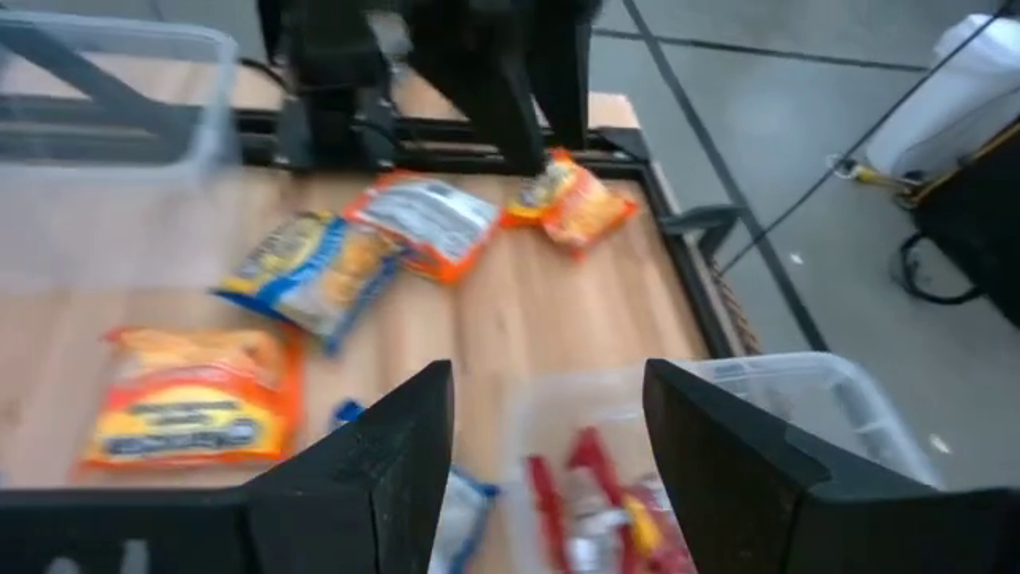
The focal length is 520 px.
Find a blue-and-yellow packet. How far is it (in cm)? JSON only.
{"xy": [316, 270], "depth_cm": 43.0}
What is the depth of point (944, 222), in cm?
204.0
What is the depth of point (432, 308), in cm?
48.9
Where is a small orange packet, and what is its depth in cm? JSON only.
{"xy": [203, 397], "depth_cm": 36.6}
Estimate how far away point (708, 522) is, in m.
0.080
